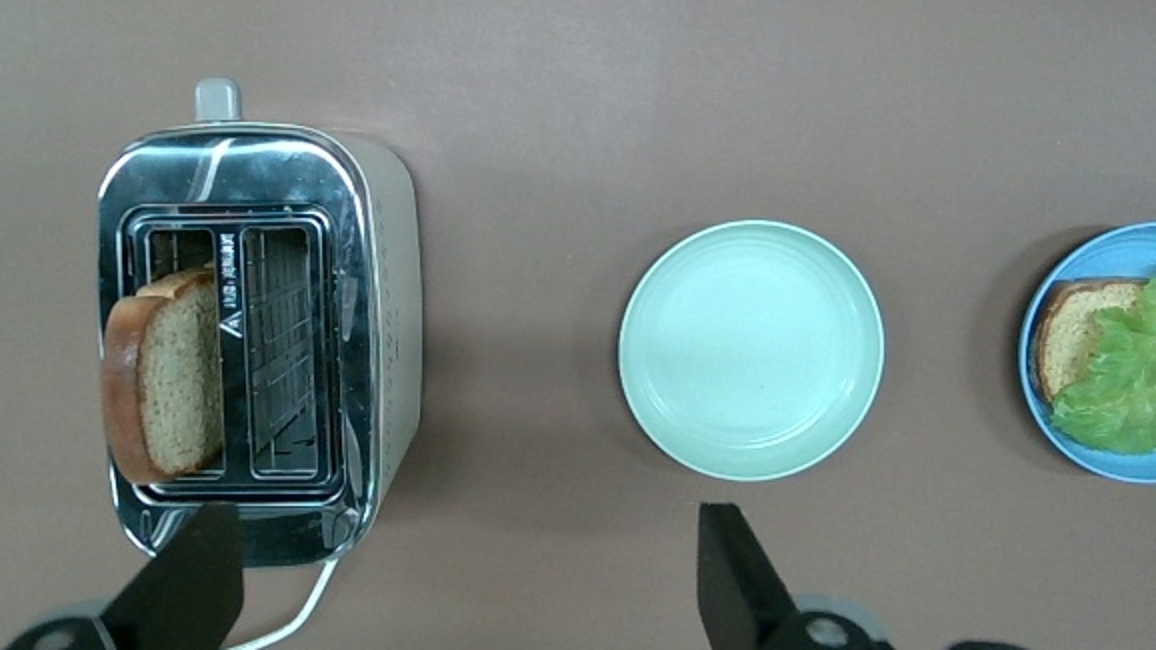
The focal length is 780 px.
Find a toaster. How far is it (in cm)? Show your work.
Location: (301, 217)
Endpoints: (259, 122), (259, 566)
Size in pixels = 566 - 122 = 444 px
True size ~ 24.5 cm
Depth = focal length * true size / size in pixels = 780 * 24.5 / 444 = 43.0 cm
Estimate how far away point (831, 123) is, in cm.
58.2
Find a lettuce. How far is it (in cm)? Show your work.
Location: (1105, 409)
Endpoints: (1104, 311), (1104, 449)
Size in pixels = 449 - 311 = 138 px
True size ~ 10.5 cm
Depth = focal length * true size / size in pixels = 780 * 10.5 / 138 = 59.3 cm
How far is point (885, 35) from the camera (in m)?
0.58
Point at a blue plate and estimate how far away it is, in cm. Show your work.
Location: (753, 337)
Endpoints: (619, 350), (883, 350)
Size in pixels = 883 - 619 = 264 px
True size ~ 19.8 cm
Depth = focal length * true size / size in pixels = 780 * 19.8 / 264 = 58.5 cm
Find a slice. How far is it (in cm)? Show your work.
Location: (163, 377)
Endpoints: (155, 283), (166, 479)
Size in pixels = sqrt((166 - 155)**2 + (479 - 283)**2) = 196 px
True size ~ 10.0 cm
Depth = focal length * true size / size in pixels = 780 * 10.0 / 196 = 39.8 cm
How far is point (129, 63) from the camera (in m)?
0.59
